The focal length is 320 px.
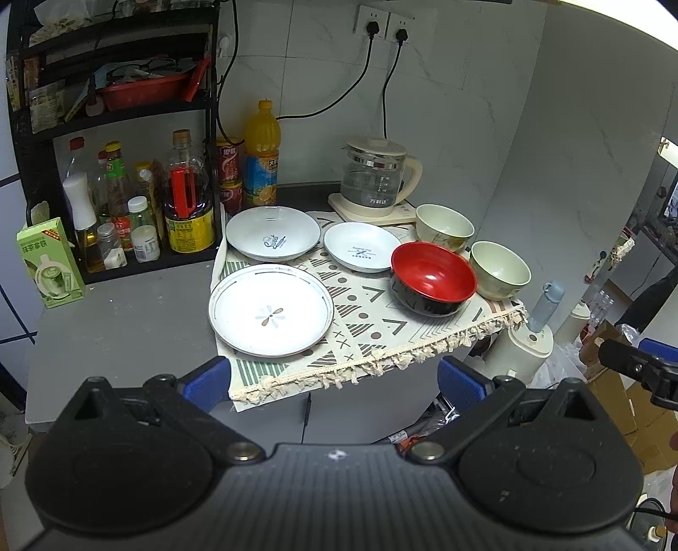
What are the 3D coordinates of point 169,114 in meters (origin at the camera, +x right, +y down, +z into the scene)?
(-0.352, -0.356, 0.534)

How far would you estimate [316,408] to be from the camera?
57.7 cm

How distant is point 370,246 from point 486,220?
2.860 feet

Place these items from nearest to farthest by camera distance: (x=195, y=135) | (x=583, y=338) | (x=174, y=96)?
(x=174, y=96) < (x=195, y=135) < (x=583, y=338)

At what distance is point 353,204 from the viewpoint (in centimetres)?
75.2

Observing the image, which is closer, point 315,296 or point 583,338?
point 315,296

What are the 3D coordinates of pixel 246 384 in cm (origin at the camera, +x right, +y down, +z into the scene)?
(-12.2, 14.0, 40.5)

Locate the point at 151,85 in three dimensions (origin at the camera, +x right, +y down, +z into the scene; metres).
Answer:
(-0.303, -0.323, 0.378)

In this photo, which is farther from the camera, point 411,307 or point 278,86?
point 278,86

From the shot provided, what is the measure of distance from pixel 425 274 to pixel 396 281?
112 mm

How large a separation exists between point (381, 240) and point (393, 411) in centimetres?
47.1

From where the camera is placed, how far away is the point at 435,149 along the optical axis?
932 mm

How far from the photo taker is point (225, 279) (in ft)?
1.678

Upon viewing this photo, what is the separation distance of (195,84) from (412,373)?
71.5 cm

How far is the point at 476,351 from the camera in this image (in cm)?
107.5

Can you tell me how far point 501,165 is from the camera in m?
1.129

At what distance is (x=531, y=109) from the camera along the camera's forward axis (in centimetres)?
92.7

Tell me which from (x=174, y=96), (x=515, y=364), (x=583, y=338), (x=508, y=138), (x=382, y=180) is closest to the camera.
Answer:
(x=174, y=96)

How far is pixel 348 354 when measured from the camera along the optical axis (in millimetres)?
471

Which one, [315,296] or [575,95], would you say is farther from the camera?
[575,95]

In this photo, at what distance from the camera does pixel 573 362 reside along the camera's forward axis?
40.11 inches

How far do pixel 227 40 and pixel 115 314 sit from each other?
0.578 metres

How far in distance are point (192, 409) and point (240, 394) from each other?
352mm
